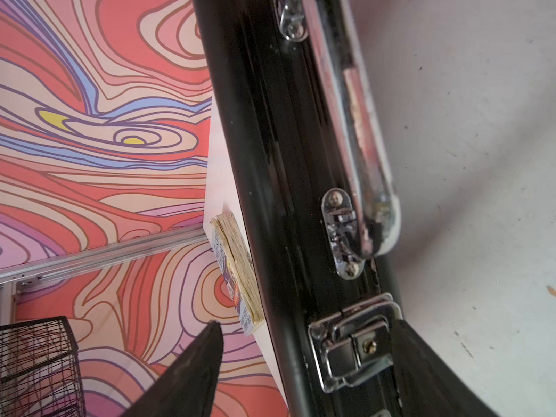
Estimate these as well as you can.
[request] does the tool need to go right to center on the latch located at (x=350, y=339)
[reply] Yes.
